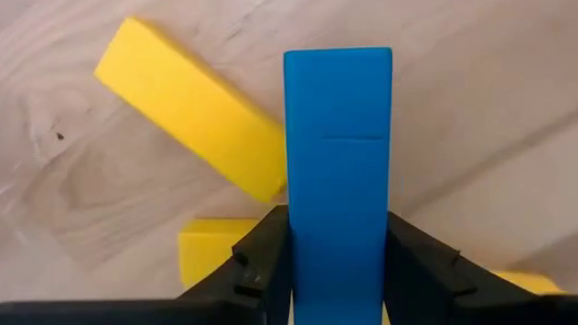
The blue block seen at 338,175 has a depth from the camera of 86 millimetres.
Along the camera's viewing axis, the spot at pixel 432,205 is 141 millimetres out.
Weighing the spot at pixel 462,186 against the spot at pixel 386,202 for camera distance, the nearer is the spot at pixel 386,202.
Behind the spot at pixel 343,307, at a greater camera distance, sits the spot at pixel 99,110, by 47 millimetres.
The camera sees the spot at pixel 53,81 at a depth of 139 millimetres.
